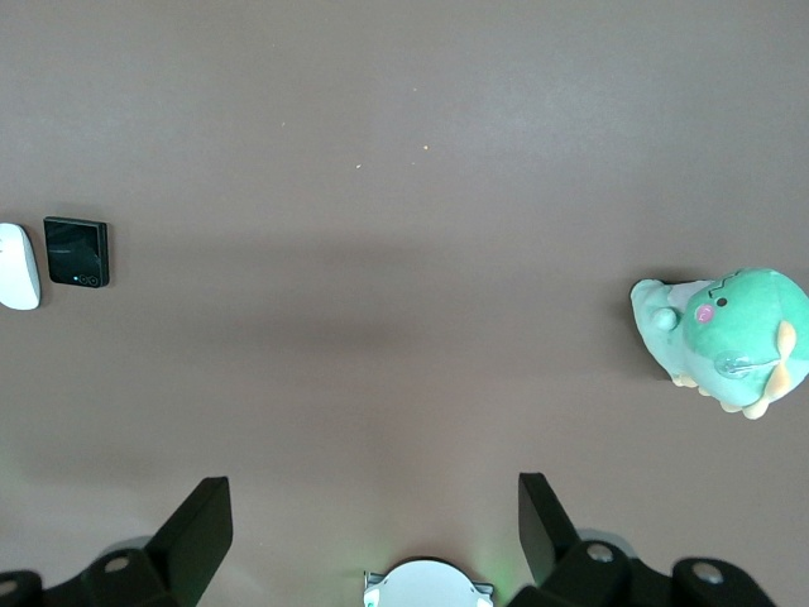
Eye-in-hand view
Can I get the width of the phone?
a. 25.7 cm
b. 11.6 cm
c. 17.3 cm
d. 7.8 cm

d

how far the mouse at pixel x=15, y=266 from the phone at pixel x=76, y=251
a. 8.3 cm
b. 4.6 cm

a

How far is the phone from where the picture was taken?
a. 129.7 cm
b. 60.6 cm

b

